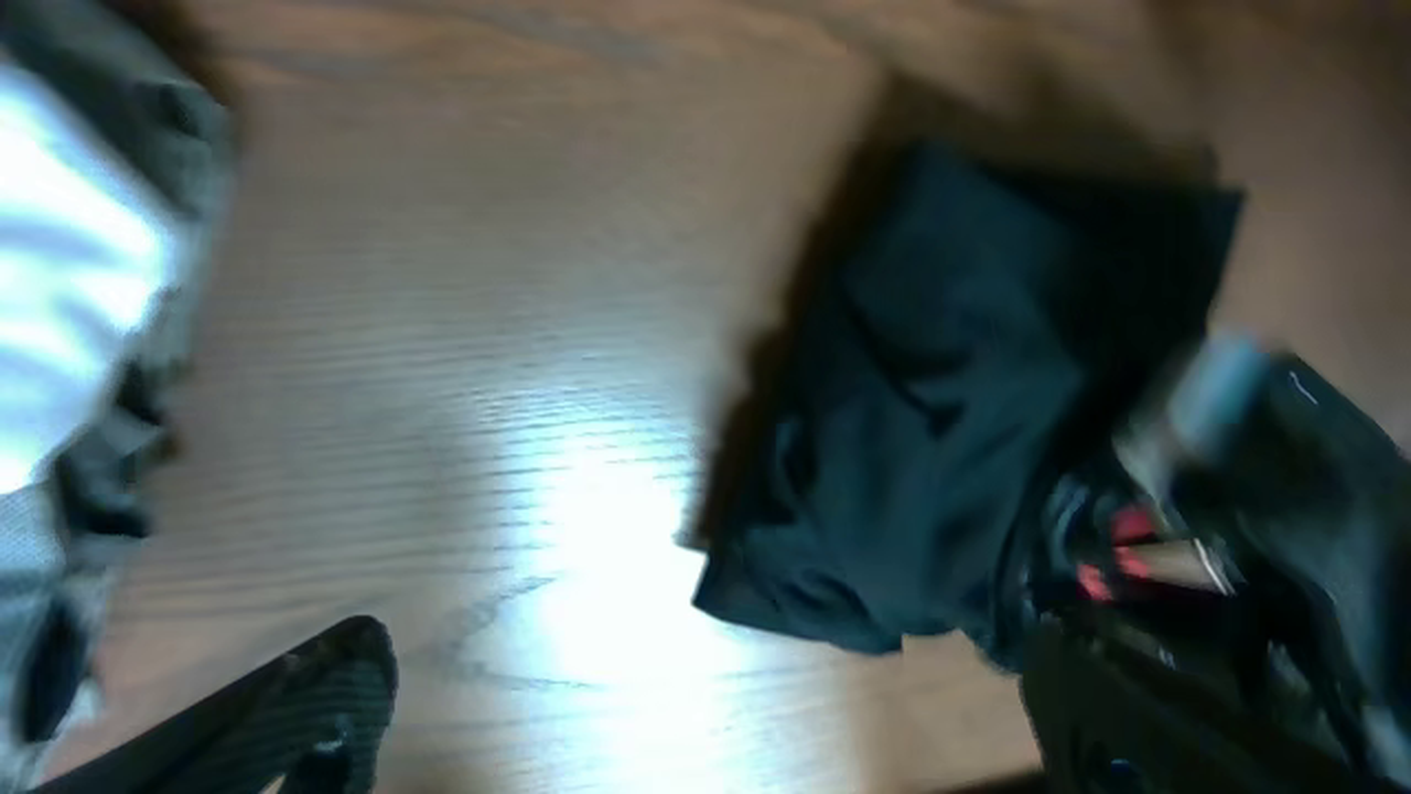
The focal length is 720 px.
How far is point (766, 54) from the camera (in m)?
0.24
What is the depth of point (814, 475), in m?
0.27
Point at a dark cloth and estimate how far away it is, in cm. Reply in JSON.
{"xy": [1021, 290], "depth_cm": 25.8}
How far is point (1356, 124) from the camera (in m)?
0.31
